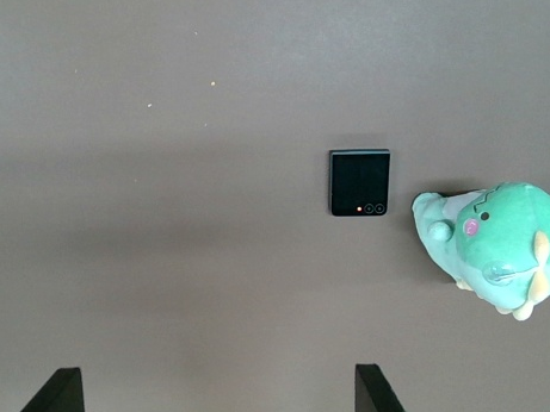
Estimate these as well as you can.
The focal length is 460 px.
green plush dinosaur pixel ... (496,247)
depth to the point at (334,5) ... 53.5 centimeters
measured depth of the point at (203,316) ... 63.4 centimeters
